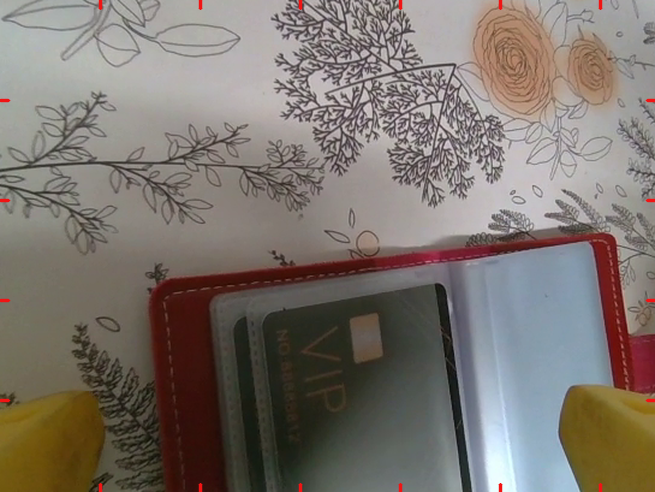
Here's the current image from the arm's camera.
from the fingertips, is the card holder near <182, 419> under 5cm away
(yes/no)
Yes.
